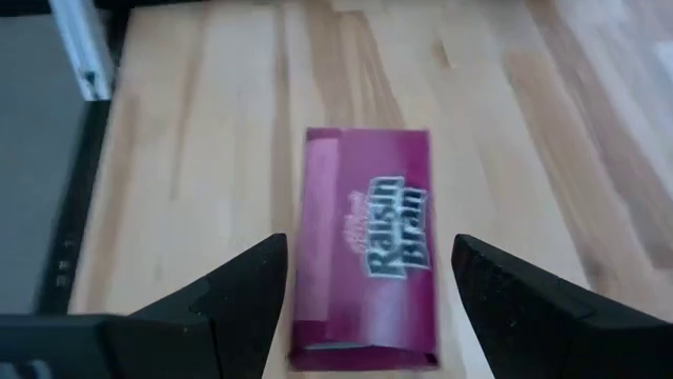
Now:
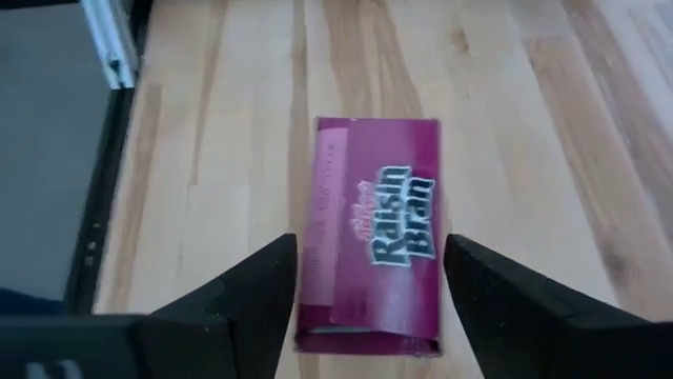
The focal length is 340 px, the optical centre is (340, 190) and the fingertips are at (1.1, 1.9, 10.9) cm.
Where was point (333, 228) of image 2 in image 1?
[326, 241]
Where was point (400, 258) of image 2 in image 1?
[395, 270]
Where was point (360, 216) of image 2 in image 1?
[353, 227]
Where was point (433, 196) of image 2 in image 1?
[426, 206]
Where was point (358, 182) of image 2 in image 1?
[350, 193]
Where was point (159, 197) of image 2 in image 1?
[137, 210]
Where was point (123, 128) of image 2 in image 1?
[98, 142]
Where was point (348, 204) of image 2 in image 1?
[341, 216]
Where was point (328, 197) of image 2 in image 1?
[320, 208]
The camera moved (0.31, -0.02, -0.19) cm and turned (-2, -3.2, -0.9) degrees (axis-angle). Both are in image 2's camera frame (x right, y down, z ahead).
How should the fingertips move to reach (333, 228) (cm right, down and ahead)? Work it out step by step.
Same point in image 1: (326, 241)
Lens distortion: small
Without the rotation = (326, 241) rotated by (2, 3.2, 0.9) degrees = (344, 229)
Shift in x = 344 - 333 = 11 px
Pixels from centre = 344 - 340 = 4 px
Depth = (focal length * move right - pixels from centre * move ahead) / shift = (340 * 0.31 - 4 * (-0.19)) / 11 = (105.4 - (-0.76)) / 11 = 106.16 / 11 = 9.7 cm
Right of the camera = (x - centre x) * depth / focal length = (333 - 340) * 9.7 / 340 = -0.2 cm
Down from the camera = (y - centre y) * depth / focal length = (228 - 190) * 9.7 / 340 = 1.1 cm
From the fingertips = (right, down, depth) - fingertips = (-0.2, 1.1, 9.7) - (1.1, 1.9, 10.9) = (-1.3, -0.8, -1.2) cm
Between the fingers? maybe
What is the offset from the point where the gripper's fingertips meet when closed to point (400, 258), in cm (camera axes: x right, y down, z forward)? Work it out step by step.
Same point in image 1: (395, 270)
Lens distortion: small
Without the rotation = (395, 270) rotated by (2, 3.2, 0.9) degrees = (413, 259)
Shift in x = 413 - 400 = 13 px
Pixels from centre = 413 - 340 = 73 px
Depth = (focal length * move right - pixels from centre * move ahead) / shift = (340 * 0.31 - 73 * (-0.19)) / 13 = (105.4 - (-13.87)) / 13 = 119.27 / 13 = 9.2 cm
Right of the camera = (x - centre x) * depth / focal length = (400 - 340) * 9.2 / 340 = 1.6 cm
Down from the camera = (y - centre y) * depth / focal length = (258 - 190) * 9.2 / 340 = 1.8 cm
From the fingertips = (right, down, depth) - fingertips = (1.6, 1.8, 9.2) - (1.1, 1.9, 10.9) = (0.5, -0.1, -1.7) cm
Between the fingers? yes
